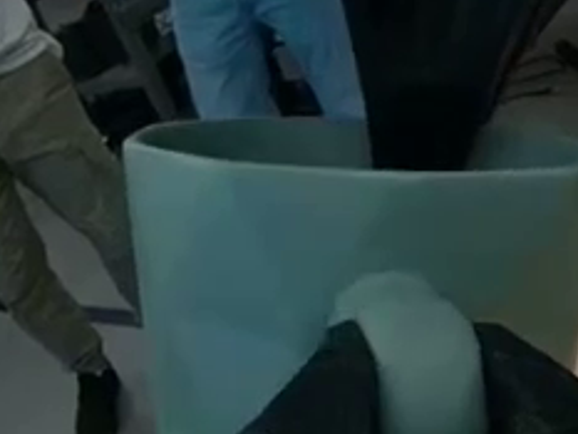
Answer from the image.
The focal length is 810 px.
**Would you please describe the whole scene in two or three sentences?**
A pale blue-green mug fills much of the view, with dark gripper fingers on either side of its handle and a dark object extending over its rim. Behind it, the legs of two people can be seen, one in khaki trousers and the other in light blue trousers. The floor is pale, and the scene is rather dimly lit.

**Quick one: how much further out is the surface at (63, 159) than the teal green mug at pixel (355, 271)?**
1.70 m

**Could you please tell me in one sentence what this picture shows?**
A close-up view shows a pale teal mug with dark gripper fingers around its handle, a dark object reaching into its opening, and people's legs in the background.

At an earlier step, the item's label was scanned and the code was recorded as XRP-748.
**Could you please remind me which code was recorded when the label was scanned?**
The recorded code was XRP-748.

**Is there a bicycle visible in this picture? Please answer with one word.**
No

